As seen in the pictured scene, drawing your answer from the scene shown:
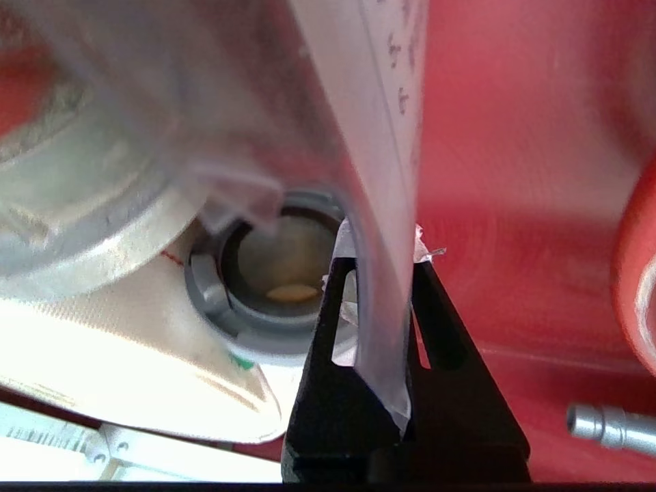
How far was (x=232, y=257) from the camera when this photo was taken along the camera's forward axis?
221 millimetres

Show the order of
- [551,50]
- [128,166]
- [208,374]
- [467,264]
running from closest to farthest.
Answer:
[128,166]
[551,50]
[208,374]
[467,264]

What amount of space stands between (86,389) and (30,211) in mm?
211

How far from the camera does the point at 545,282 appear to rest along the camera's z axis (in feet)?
0.959

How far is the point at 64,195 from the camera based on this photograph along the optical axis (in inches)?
4.59

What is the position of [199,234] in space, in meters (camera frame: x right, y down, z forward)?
(-0.064, -0.006, 0.222)

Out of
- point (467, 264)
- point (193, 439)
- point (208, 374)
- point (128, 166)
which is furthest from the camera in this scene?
point (193, 439)

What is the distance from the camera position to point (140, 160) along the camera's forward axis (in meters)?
0.125

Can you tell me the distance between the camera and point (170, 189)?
5.09 inches

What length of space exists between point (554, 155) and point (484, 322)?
0.669 ft

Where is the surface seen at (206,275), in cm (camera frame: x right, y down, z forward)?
(-5.6, 1.4, 20.6)

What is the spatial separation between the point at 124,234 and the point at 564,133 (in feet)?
0.578

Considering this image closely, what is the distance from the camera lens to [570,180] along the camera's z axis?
209mm

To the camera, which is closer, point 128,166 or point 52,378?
point 128,166

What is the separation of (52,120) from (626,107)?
0.194 metres

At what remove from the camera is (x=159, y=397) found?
0.904 feet

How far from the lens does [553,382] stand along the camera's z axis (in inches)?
15.67

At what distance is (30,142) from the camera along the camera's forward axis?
105 mm

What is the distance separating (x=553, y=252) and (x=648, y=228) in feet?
0.416

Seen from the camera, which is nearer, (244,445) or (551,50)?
(551,50)

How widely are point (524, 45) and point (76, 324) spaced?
20.6cm

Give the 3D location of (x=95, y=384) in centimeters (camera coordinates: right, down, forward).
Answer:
(-14.0, 8.3, 26.7)
